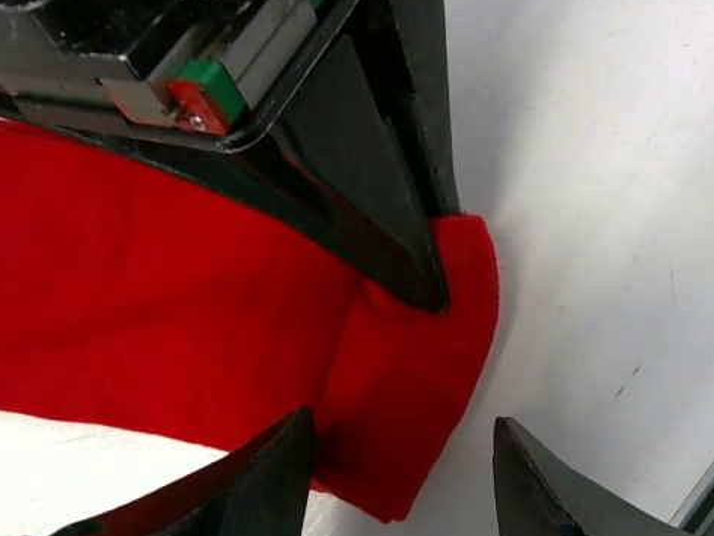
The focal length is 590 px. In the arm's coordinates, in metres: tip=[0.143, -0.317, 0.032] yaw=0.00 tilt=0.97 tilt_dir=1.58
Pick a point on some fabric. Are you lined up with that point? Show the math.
Fabric: at (121, 297)
Where the gripper would land if it went straight down: (405, 426)
Gap right in the image ≈ -0.085 m
Gap up in the image ≈ 0.037 m
Image right, in the arm's axes = (cos(yaw), sin(yaw)) = (cos(0.00), sin(0.00)) = (1.000, 0.000)
Image up, in the arm's axes = (-sin(yaw), cos(yaw)) = (0.000, 1.000)
Move = gap right · image right + gap up · image up = -0.085 · (1.000, 0.000) + 0.037 · (0.000, 1.000) = (-0.085, 0.037) m
New position = tip + move = (0.143, -0.317) + (-0.085, 0.037) = (0.058, -0.280) m
Length of the move = √((-0.085)² + 0.037²) = 0.093 m
Lined up (within 0.02 m)? 0.093 ≥ 0.02, so no
